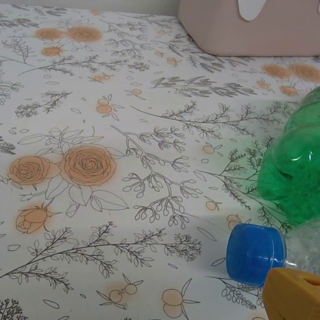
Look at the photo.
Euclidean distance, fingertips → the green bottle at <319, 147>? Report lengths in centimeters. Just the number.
14.2
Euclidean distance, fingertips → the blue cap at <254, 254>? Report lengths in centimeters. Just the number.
7.7
